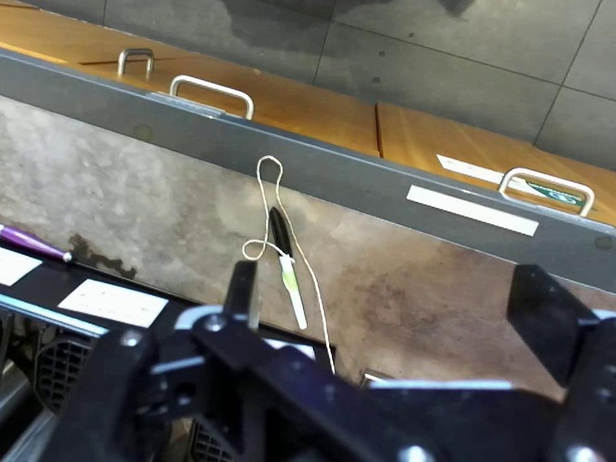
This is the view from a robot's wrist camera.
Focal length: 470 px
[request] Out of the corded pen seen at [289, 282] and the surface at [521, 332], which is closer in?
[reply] the surface at [521, 332]
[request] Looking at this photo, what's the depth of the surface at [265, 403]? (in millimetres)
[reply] approx. 89mm
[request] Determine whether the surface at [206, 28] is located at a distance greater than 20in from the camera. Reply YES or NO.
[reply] YES
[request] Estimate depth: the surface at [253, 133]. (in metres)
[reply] approx. 0.450m
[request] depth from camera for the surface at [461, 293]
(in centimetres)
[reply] approx. 48.7cm
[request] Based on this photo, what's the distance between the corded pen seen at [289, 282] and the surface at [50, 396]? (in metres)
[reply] approx. 0.270m
